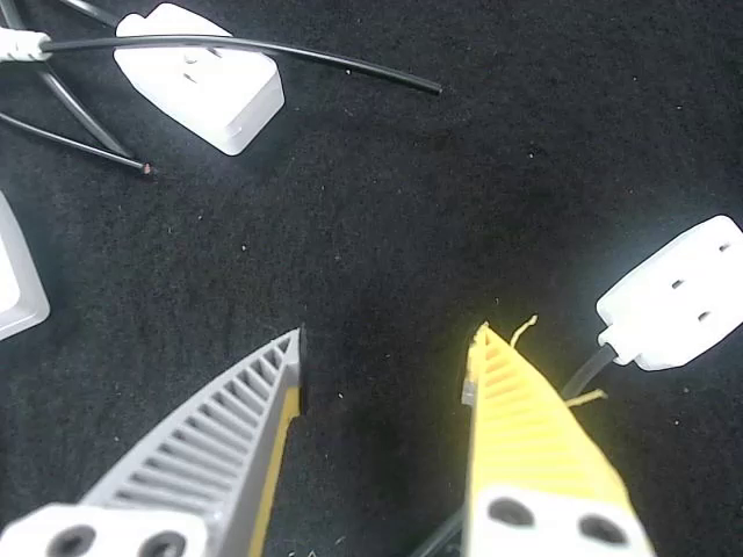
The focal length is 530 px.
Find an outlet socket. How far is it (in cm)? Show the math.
Position in the image: (679, 291)
Edge pixels: (648, 258), (713, 345)
Size in pixels = sqrt((713 - 648)^2 + (345 - 258)^2) = 109 px
True size: about 3.1 cm
Depth = focal length * true size / size in pixels = 530 * 3.1 / 109 = 15.1 cm
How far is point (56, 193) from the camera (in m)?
0.170
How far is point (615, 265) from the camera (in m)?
0.177
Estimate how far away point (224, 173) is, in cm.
17.6
